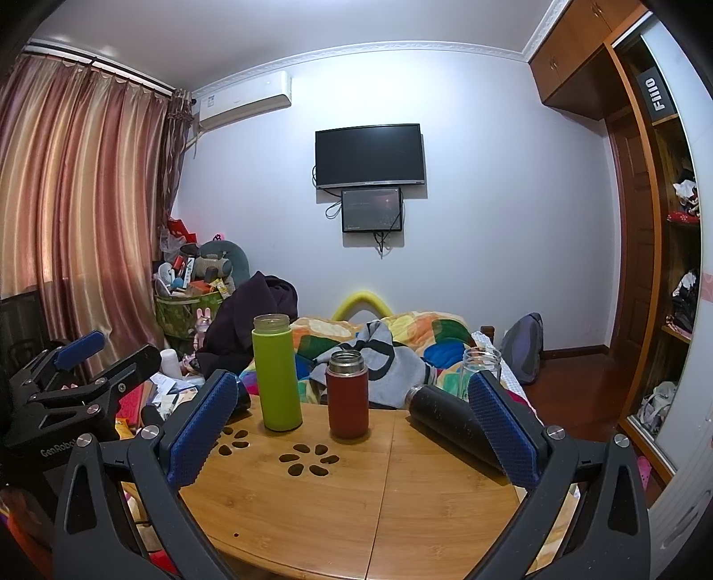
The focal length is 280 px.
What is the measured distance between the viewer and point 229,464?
0.298 metres

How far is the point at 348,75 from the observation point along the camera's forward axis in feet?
5.353

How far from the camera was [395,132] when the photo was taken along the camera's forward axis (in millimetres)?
1626

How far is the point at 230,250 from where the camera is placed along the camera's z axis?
196.0 cm

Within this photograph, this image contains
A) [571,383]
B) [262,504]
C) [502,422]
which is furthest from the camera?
[571,383]

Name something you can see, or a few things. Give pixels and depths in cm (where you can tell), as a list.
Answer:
- clear glass jar (481, 364)
- shorter red bottle (349, 394): 36.5 cm
- black bottle (450, 417): 33.4 cm
- tall green bottle (276, 374): 38.4 cm

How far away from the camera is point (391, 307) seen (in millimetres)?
1938

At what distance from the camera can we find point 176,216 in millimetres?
2093

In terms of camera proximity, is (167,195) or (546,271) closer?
(546,271)

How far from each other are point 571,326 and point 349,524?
7.557 ft

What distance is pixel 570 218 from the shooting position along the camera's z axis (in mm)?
1539

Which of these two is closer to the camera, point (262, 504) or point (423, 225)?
point (262, 504)

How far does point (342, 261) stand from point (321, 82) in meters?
1.467

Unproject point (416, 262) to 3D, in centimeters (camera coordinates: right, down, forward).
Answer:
(45.7, -23.7, 183.9)

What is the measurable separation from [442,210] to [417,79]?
1.075 m

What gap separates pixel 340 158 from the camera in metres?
1.731

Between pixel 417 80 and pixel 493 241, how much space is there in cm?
133.6

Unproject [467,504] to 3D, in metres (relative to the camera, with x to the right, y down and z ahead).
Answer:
(0.131, 0.231, 0.221)
